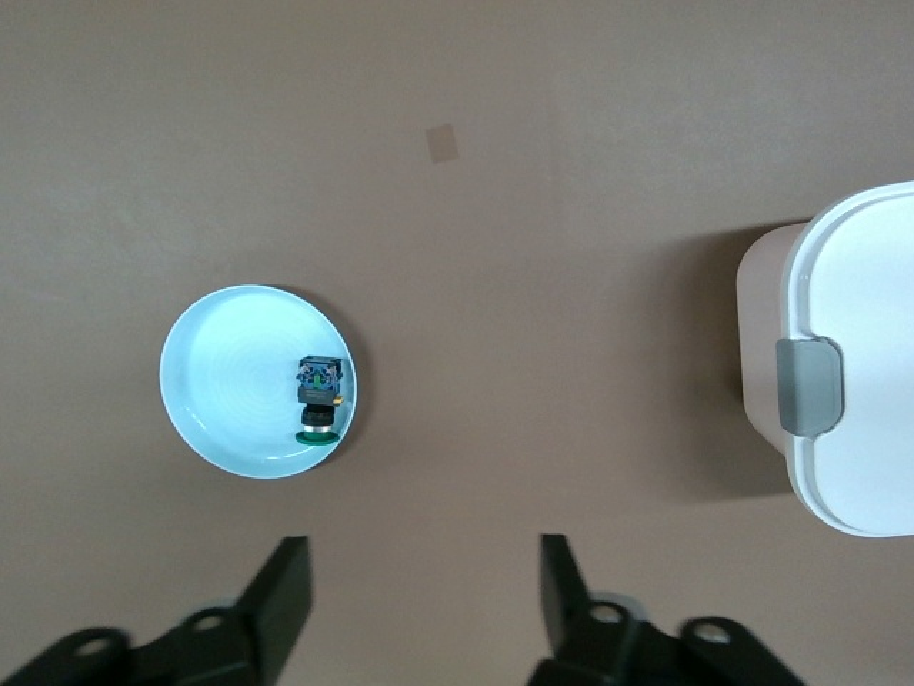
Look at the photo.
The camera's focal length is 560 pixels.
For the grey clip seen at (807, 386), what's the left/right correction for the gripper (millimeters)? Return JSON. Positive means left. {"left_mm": -236}
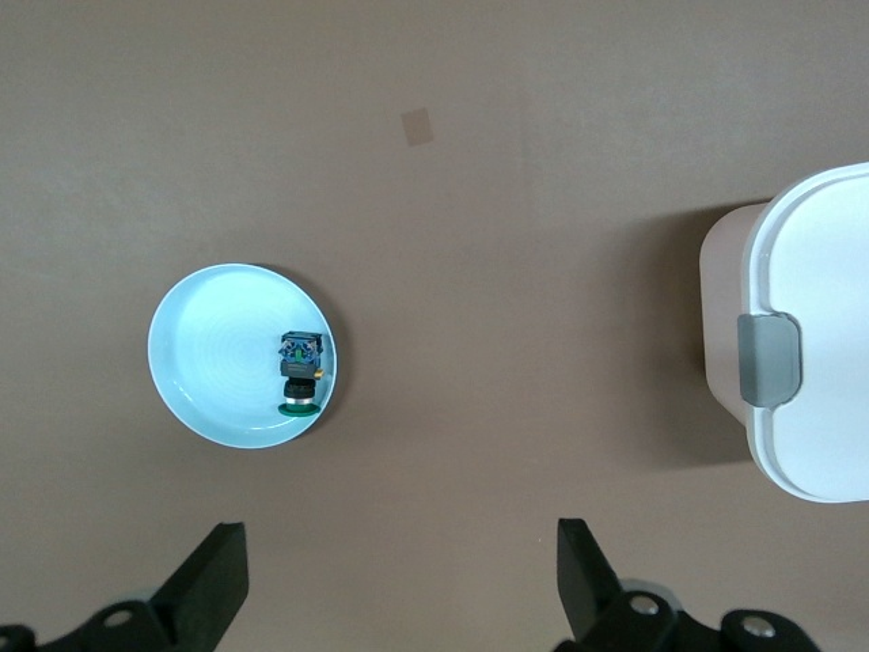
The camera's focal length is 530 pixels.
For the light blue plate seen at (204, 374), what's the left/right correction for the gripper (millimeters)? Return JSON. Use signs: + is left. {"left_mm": 228}
